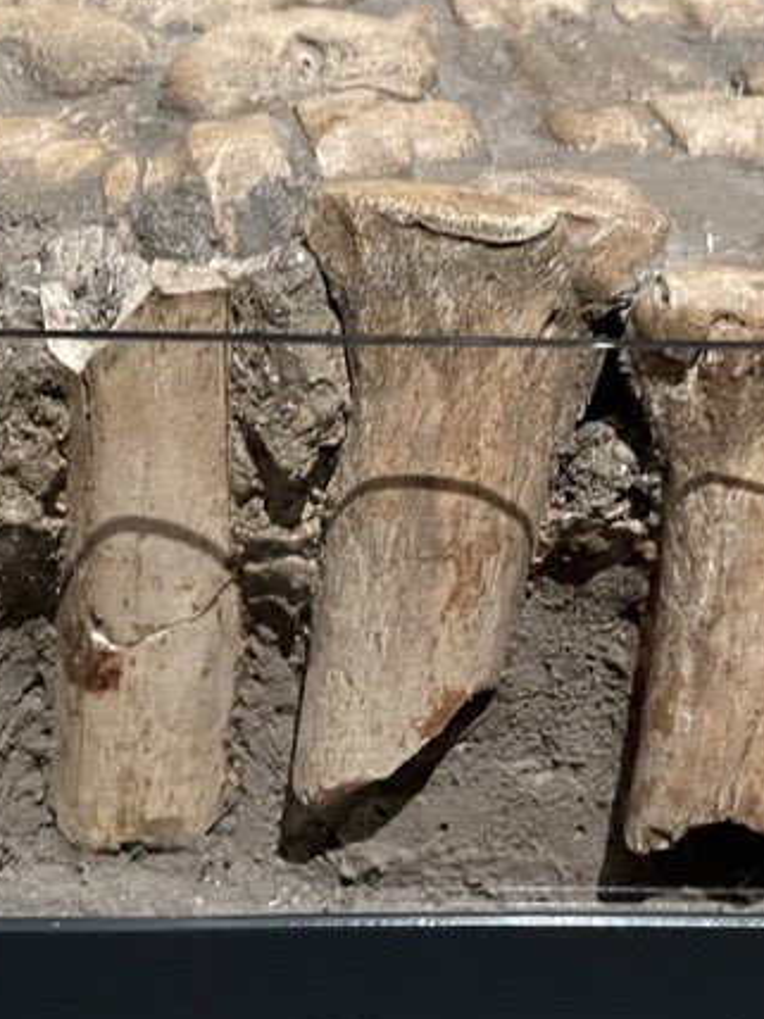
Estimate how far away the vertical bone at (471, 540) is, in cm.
33.9
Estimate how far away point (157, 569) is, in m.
0.341
